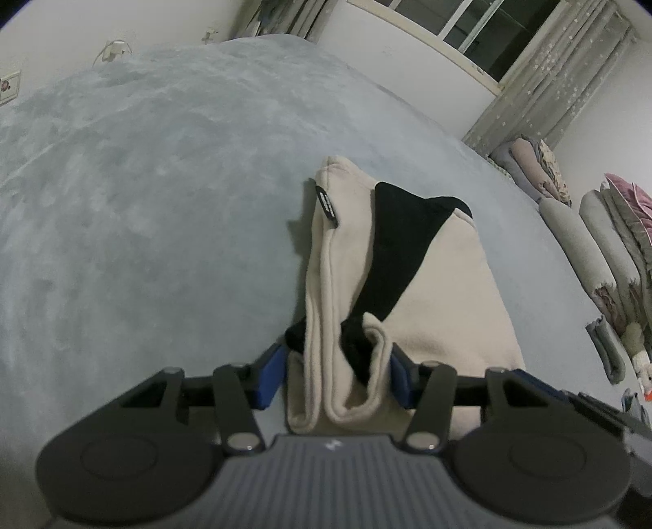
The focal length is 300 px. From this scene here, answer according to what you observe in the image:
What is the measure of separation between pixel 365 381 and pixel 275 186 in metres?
0.18

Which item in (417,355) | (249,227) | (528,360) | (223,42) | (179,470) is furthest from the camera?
(223,42)

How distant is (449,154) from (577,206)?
1715 mm

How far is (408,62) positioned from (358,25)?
476mm

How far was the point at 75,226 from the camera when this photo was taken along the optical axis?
123 mm

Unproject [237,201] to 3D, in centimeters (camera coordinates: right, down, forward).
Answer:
(-6.9, -5.6, 20.8)

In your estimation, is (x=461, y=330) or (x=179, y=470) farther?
(x=461, y=330)

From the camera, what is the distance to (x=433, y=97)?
196.1cm

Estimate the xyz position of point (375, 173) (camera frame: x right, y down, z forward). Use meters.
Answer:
(0.056, -0.136, 0.373)

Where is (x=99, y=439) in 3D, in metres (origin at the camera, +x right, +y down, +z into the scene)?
(-0.059, 0.041, 0.051)

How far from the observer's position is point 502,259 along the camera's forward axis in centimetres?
43.7

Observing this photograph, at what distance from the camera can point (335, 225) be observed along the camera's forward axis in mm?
183

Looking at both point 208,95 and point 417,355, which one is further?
point 208,95

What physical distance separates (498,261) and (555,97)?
96.81 inches

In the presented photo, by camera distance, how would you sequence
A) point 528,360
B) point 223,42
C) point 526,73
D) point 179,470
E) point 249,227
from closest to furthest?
1. point 179,470
2. point 249,227
3. point 528,360
4. point 223,42
5. point 526,73

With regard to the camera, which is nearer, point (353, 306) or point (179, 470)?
point (179, 470)

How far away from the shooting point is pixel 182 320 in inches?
5.31

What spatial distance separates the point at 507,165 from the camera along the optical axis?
1870mm

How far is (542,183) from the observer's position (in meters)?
1.56

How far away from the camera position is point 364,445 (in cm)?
6.1

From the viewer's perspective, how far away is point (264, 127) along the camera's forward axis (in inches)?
12.02

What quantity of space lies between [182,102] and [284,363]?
29.1cm

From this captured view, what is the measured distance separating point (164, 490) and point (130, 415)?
25 millimetres
